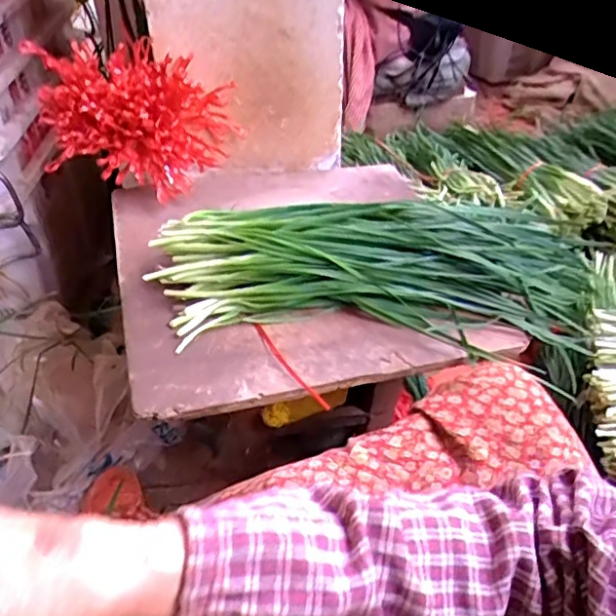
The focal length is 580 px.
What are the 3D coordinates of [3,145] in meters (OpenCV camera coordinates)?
(-0.495, -0.264, 0.938)

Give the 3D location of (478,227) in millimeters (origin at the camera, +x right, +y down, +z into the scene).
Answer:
(227, -107, 770)

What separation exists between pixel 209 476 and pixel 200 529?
790 millimetres

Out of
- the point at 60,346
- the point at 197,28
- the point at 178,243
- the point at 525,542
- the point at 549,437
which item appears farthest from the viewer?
the point at 60,346

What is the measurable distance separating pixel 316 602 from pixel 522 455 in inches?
12.59

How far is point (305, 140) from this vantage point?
1025 mm

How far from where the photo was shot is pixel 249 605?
0.751 feet

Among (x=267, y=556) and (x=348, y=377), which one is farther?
(x=348, y=377)

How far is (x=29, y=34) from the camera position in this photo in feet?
3.635

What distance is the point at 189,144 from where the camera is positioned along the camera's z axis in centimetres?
83.0

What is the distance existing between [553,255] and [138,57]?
0.653 meters

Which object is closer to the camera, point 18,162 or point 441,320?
point 441,320

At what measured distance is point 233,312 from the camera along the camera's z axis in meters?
0.658

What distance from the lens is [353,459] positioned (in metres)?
0.518

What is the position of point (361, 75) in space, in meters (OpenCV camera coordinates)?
(0.228, -0.996, 2.473)

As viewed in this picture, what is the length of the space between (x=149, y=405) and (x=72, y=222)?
0.916m

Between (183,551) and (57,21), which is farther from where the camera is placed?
(57,21)

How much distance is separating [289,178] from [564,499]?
0.833m

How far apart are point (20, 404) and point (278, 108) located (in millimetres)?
673

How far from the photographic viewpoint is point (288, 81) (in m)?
0.920

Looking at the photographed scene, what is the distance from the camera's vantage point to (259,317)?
0.666m

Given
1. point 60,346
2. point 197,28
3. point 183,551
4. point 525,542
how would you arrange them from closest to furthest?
point 183,551
point 525,542
point 197,28
point 60,346

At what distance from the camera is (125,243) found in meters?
0.768
